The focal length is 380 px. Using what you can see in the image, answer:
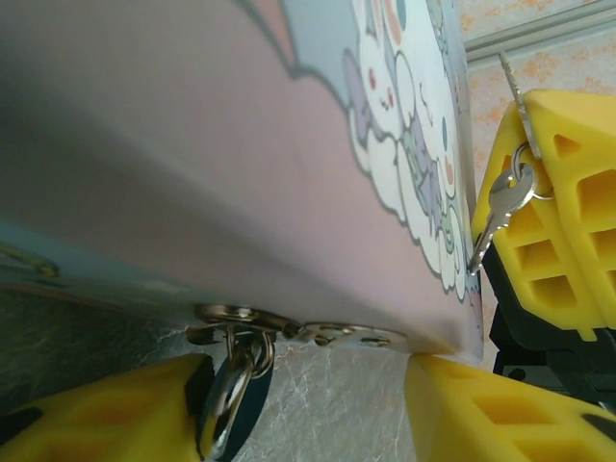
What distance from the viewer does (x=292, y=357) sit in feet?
0.521

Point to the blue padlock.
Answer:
(233, 409)

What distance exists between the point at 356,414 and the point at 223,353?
0.124m

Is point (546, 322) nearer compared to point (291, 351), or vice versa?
point (546, 322)

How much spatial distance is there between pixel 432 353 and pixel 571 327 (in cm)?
4.6

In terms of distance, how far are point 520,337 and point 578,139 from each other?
61 millimetres

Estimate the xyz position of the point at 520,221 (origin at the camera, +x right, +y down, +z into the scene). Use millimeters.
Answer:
(61, -3, 107)

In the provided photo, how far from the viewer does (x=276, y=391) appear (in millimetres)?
147

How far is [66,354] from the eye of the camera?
0.081 meters

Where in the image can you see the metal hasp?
(318, 332)

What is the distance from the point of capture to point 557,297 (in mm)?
106

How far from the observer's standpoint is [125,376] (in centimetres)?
7.7

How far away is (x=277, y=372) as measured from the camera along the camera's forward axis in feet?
0.487

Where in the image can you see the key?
(513, 82)

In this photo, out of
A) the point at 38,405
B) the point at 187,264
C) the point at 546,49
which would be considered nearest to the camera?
the point at 187,264

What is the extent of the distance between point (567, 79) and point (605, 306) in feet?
2.260

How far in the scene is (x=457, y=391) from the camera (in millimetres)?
71

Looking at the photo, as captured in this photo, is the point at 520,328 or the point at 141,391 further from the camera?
the point at 520,328

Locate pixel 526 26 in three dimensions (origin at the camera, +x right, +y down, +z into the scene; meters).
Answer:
(0.379, -0.348, 0.636)

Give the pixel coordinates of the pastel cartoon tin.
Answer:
[241,144]

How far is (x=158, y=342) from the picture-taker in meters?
0.101
